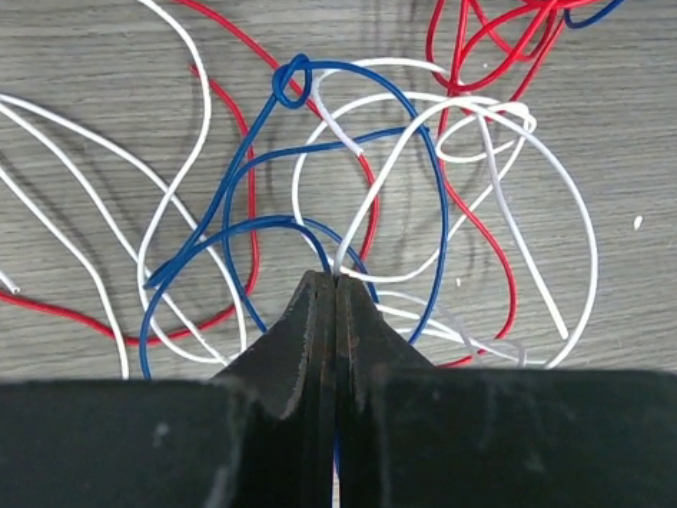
<question>Give the pixel coordinates of a small blue knot.</question>
<answer>(294, 85)</answer>
<question>How far away from the viewer does pixel (598, 150) sit? Answer in centimetres. Write numbers in words.</question>
<answer>twenty-one centimetres</answer>
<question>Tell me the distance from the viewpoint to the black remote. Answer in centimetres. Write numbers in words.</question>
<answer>no black remote visible</answer>
<question>From pixel (324, 7), how far is pixel (533, 198)? Answer in centimetres. Write numbers in words.</question>
<answer>ten centimetres</answer>
